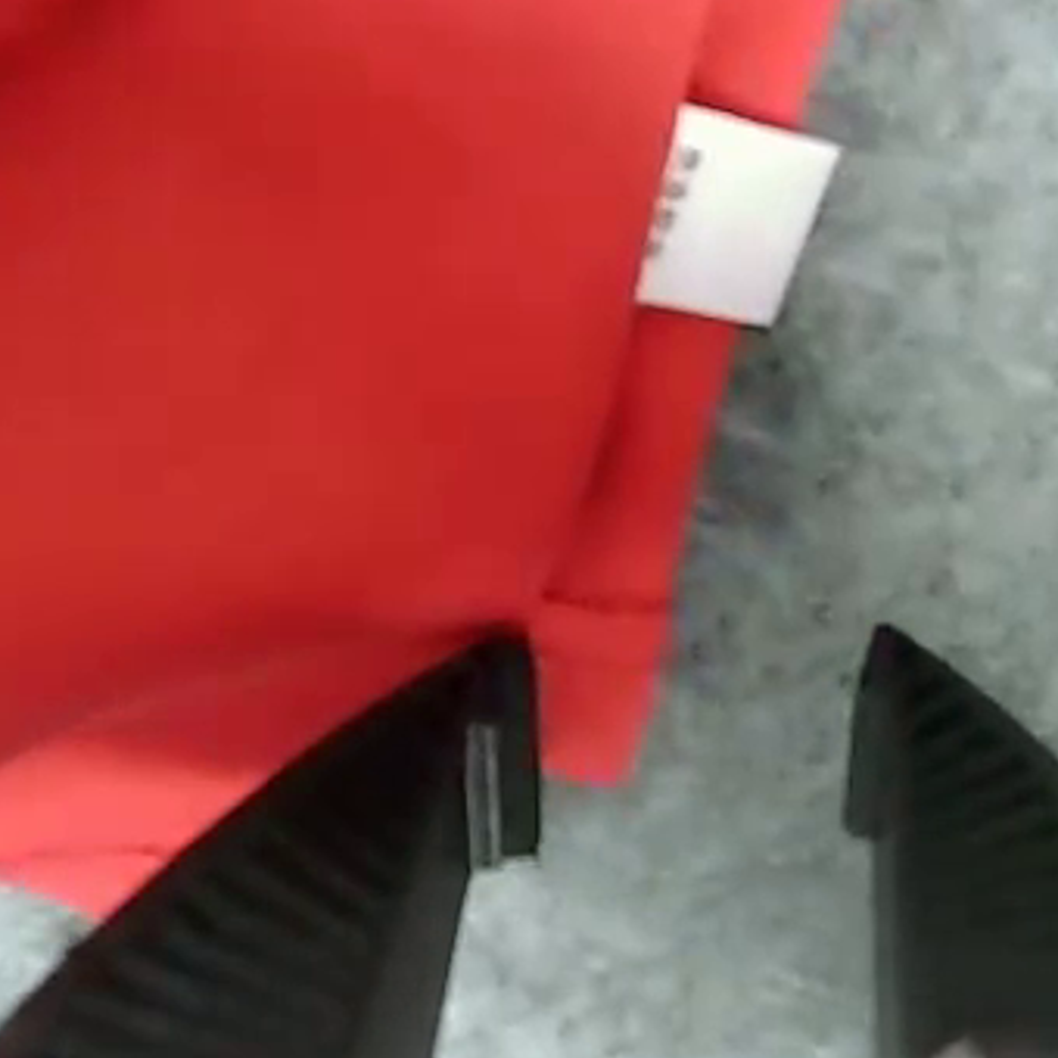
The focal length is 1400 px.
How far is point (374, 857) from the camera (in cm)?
10.1
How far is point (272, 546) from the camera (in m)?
0.114
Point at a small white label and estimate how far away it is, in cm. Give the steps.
Location: (732, 213)
Edge pixels: (713, 319), (760, 126)
Size in the image = √((760 − 713)² + (319 − 126)²) = 199 px
Physical size ≈ 1.6 cm
Distance from the camera = focal length × physical size ÷ size in the image = 1400 × 1.6 ÷ 199 = 11.3 cm
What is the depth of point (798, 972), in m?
0.153
